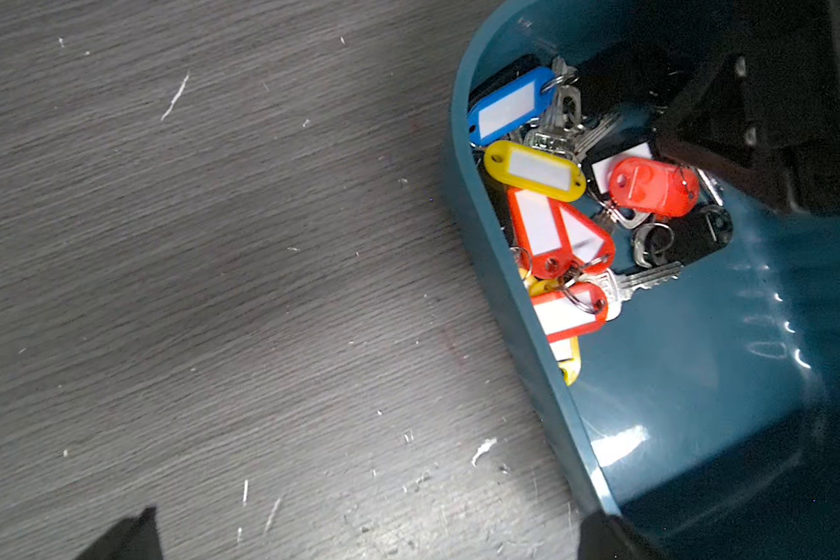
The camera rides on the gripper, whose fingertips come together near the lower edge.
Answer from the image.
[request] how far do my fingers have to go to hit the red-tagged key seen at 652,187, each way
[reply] Should be 14.0cm to the right, 2.9cm up and 15.3cm forward.
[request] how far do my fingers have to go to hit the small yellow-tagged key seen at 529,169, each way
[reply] Should be 7.9cm to the right, 3.7cm up and 14.9cm forward.
